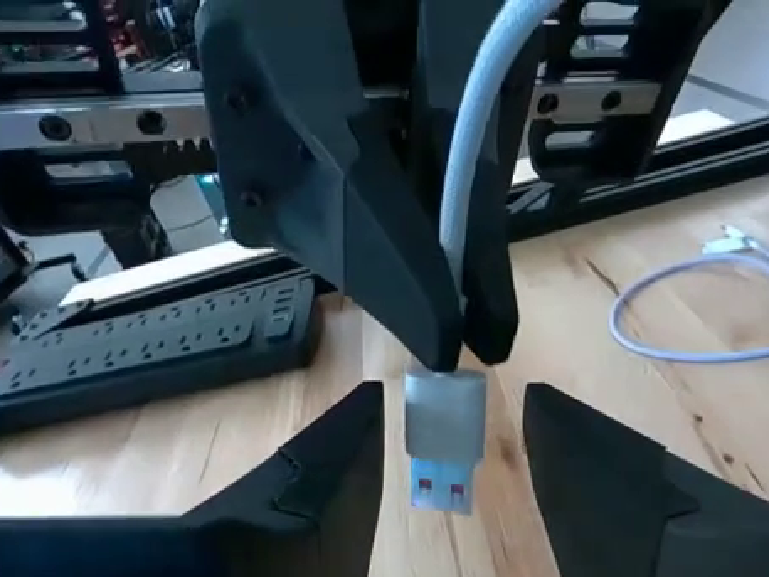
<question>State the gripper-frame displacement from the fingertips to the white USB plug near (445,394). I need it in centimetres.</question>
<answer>0.4 cm left, 0.8 cm up and 1.1 cm back</answer>
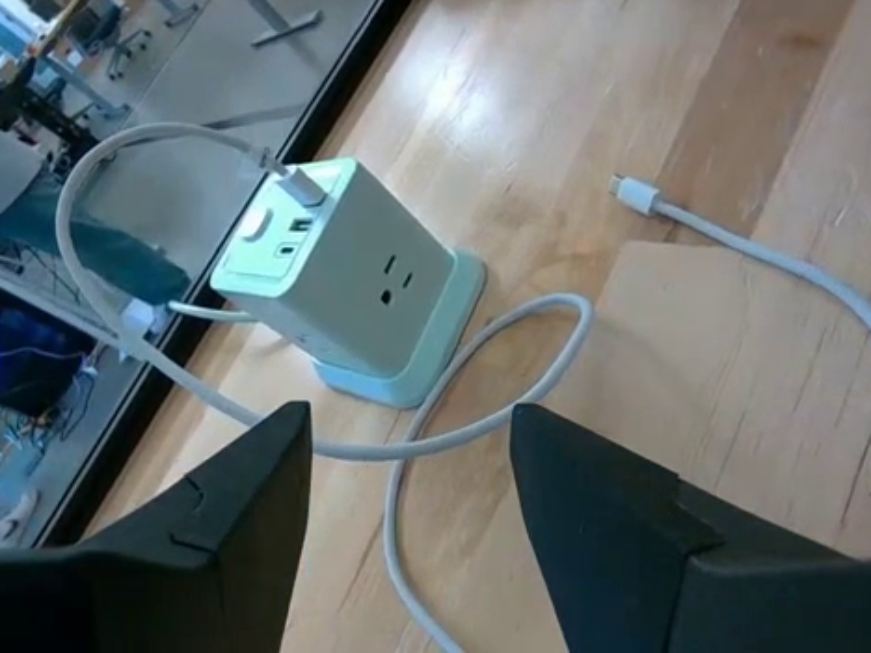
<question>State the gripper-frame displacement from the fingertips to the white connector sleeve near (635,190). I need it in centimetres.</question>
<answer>9.9 cm right, 2.3 cm up and 14.5 cm forward</answer>
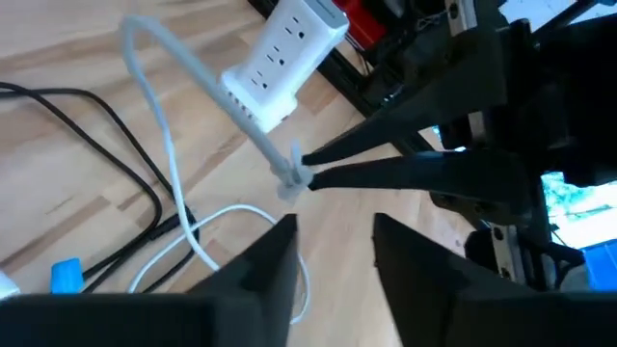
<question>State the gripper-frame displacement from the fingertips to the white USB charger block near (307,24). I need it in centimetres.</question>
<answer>1.3 cm left, 8.3 cm up and 21.9 cm forward</answer>
